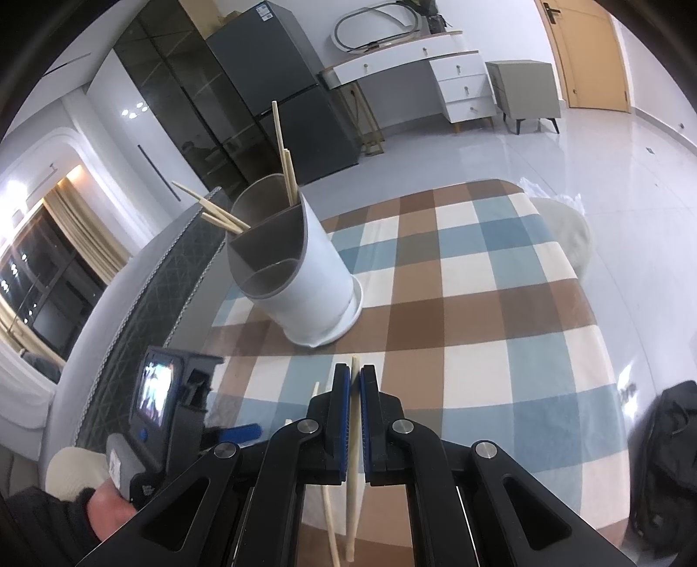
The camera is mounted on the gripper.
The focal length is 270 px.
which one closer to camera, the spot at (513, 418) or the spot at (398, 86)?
the spot at (513, 418)

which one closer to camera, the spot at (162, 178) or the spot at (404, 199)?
the spot at (404, 199)

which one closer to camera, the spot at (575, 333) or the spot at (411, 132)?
the spot at (575, 333)

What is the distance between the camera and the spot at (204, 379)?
0.159 m

